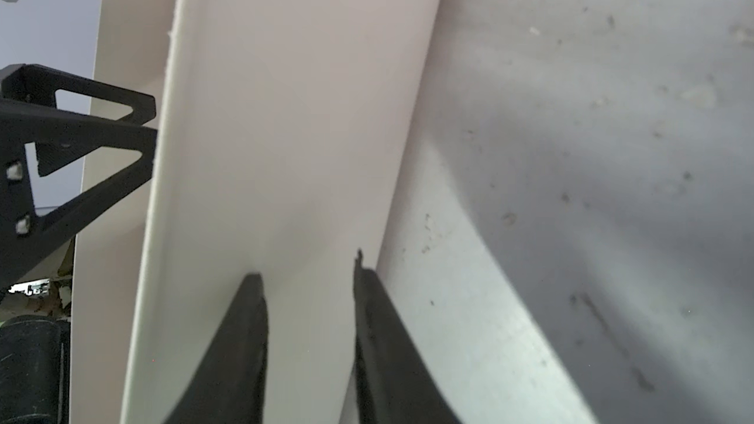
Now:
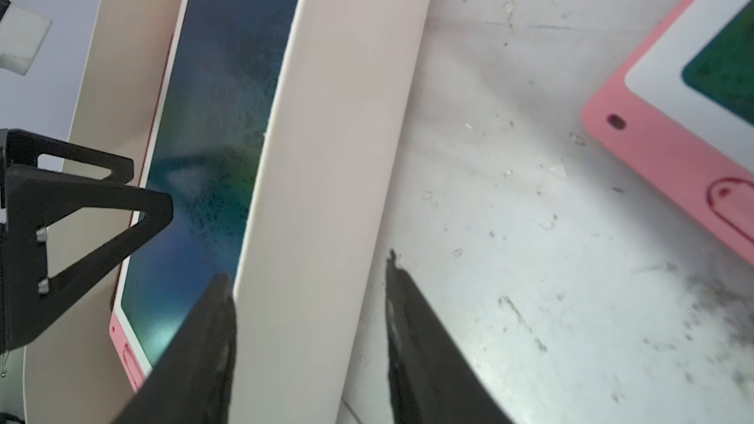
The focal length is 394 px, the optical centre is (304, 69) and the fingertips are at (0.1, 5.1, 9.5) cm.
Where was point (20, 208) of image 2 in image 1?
out of view
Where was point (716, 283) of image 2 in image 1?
out of view
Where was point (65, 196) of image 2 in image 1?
[34, 131]
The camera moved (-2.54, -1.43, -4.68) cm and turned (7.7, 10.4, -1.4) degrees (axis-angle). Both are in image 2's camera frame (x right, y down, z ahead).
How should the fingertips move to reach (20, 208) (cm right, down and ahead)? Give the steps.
Same point in image 1: out of view, so can't triangulate
Estimated depth ~ 16.3 cm
Right of the camera ~ -11.8 cm
Down from the camera ~ 5.4 cm
From the fingertips = (right, down, depth) - fingertips = (-11.8, 5.4, 16.3) - (0.1, 5.1, 9.5) = (-11.9, 0.3, 6.8) cm
Between the fingers? no
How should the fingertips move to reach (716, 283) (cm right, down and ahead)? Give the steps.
Same point in image 1: out of view, so can't triangulate
Estimated depth ~ 9.8 cm
Right of the camera ~ 10.3 cm
Down from the camera ~ 5.0 cm
From the fingertips = (right, down, depth) - fingertips = (10.3, 5.0, 9.8) - (0.1, 5.1, 9.5) = (10.2, -0.1, 0.3) cm
Between the fingers? no
